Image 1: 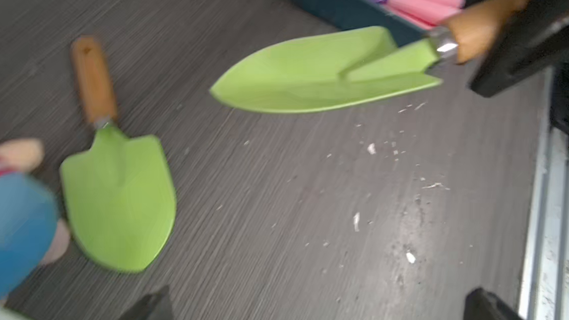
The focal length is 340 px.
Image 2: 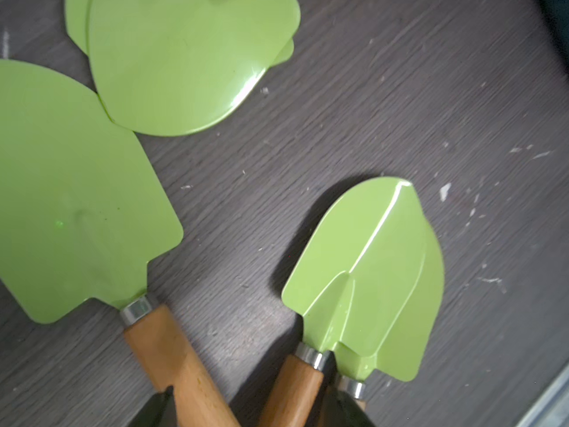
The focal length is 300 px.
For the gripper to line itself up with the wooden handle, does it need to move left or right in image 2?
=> left
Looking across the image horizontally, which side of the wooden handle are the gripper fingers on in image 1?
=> right
